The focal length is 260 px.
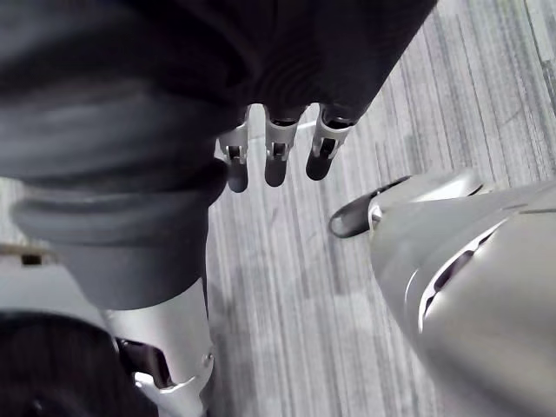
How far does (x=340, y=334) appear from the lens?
583mm

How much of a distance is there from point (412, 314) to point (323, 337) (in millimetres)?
505

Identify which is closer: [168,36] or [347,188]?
[168,36]

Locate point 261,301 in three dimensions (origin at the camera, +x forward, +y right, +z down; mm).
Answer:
(639, -19, 202)

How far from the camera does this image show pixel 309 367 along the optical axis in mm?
599

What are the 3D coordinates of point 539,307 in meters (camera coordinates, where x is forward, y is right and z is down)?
(0.085, 0.089, 0.029)

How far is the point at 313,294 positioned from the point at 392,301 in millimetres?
450

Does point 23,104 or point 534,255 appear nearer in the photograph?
point 23,104

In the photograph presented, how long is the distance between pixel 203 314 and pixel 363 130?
60.7 cm

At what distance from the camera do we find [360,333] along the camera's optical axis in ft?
1.879

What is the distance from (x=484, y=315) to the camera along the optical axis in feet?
0.334

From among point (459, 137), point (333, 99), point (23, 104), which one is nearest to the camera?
point (23, 104)

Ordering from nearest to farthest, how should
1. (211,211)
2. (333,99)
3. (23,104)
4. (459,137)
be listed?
(23,104)
(333,99)
(459,137)
(211,211)

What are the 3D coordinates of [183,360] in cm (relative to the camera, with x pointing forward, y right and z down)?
(7.0, -2.3, 3.8)

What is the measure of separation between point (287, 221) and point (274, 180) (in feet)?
1.452

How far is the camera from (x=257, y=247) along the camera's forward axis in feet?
2.127

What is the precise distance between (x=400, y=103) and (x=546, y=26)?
302 millimetres

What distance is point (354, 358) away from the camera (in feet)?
1.881

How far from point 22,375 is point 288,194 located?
534 millimetres

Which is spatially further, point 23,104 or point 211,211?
point 211,211

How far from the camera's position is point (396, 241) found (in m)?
0.195

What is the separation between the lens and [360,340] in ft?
1.876

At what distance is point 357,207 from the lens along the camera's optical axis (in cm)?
55.8
